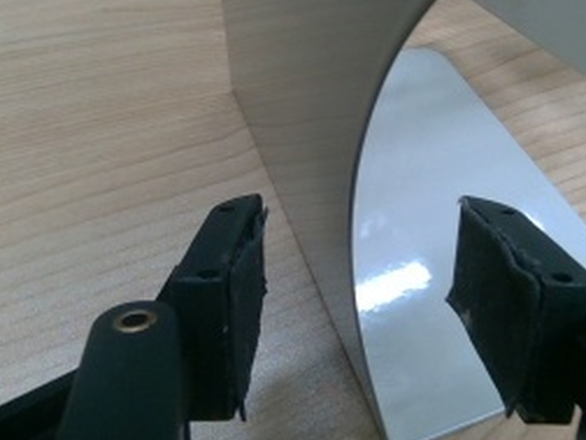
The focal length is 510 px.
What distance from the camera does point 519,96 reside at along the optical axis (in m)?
0.19

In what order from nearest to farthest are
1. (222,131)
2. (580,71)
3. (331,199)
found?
(331,199), (222,131), (580,71)

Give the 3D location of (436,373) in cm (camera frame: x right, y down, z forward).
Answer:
(3.5, 3.8, 12.3)

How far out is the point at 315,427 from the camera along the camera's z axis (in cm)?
11.6

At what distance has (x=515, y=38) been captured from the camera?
214mm

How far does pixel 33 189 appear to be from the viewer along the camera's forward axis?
0.519ft

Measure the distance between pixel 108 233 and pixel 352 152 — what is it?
9.8 cm

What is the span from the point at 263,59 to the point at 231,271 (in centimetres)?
6.5

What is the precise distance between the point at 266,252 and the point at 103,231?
0.05m

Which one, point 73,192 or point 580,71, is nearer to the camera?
point 73,192

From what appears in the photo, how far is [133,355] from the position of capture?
61 millimetres

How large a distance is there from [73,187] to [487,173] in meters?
0.13

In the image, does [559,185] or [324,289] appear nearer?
[324,289]

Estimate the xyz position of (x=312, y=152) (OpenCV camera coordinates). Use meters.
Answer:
(0.004, -0.012, 0.092)

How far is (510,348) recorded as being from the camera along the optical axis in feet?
0.25

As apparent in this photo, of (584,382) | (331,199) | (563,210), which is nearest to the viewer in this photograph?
(584,382)

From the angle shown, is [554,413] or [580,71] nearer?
[554,413]

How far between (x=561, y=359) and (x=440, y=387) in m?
0.06

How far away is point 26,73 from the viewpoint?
193 millimetres

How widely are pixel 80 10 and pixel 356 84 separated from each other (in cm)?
19.9

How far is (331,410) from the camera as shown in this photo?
118 millimetres

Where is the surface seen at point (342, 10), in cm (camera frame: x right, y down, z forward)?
(0.7, -2.9, 6.8)

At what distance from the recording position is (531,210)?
0.509ft
